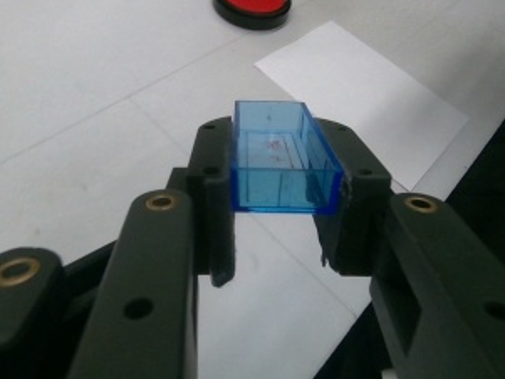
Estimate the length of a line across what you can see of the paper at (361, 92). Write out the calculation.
Actual size ≈ 14.8 cm
Edges: (297, 40), (439, 155)
Size in pixels = √((439 − 297)² + (155 − 40)²) = 183 px
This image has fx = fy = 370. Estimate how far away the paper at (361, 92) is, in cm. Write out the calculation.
Distance from the camera = focal length × actual size ÷ size in pixels = 370 × 14.8 ÷ 183 = 29.9 cm
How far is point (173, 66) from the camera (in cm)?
27.0
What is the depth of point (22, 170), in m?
0.207
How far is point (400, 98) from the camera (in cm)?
29.4
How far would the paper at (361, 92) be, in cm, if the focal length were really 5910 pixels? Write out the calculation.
Distance from the camera = focal length × actual size ÷ size in pixels = 5910 × 14.8 ÷ 183 = 478.0 cm
